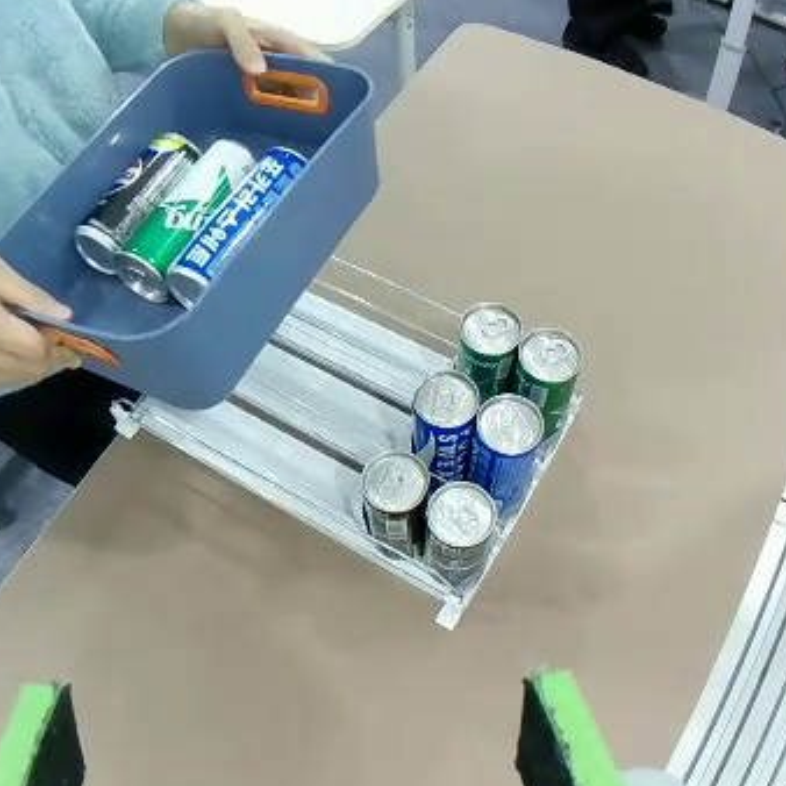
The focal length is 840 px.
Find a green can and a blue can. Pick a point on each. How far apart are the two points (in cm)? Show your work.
Green can: pixel (201, 191), depth ≈ 60.6 cm
Blue can: pixel (512, 424), depth ≈ 61.7 cm
Gap in the image plane ≈ 29.1 cm
Depth gap = 61.7 - 60.6 = 1.1 cm
Straight-line distance = √(gap in the image plane² + depth gap²) = √(29.1² + 1.1²) = 29.1 cm
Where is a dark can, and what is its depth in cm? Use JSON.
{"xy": [161, 168], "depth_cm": 61.8}
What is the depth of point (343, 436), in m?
0.783
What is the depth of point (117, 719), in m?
0.686
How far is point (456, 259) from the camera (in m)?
0.866
